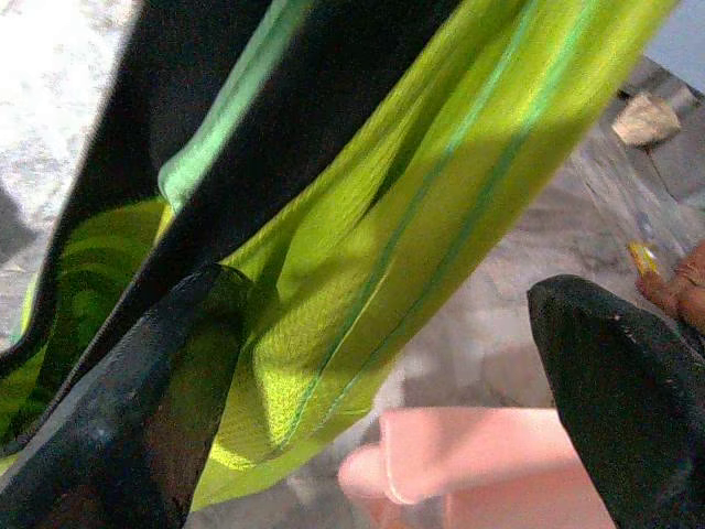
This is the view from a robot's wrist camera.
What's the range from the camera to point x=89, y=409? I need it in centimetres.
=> Point x=89, y=409 has a depth from the camera of 5.7 centimetres.
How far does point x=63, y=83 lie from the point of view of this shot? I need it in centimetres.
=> The estimated depth of point x=63, y=83 from the camera is 86.7 centimetres.
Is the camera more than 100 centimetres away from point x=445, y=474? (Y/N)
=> N
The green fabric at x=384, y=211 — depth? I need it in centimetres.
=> Relative to the camera, the green fabric at x=384, y=211 sits at a depth of 8.2 centimetres.
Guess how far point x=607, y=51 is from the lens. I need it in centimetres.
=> Along the camera's viewing axis, point x=607, y=51 is 6.5 centimetres out.
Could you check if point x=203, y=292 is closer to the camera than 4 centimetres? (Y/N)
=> N
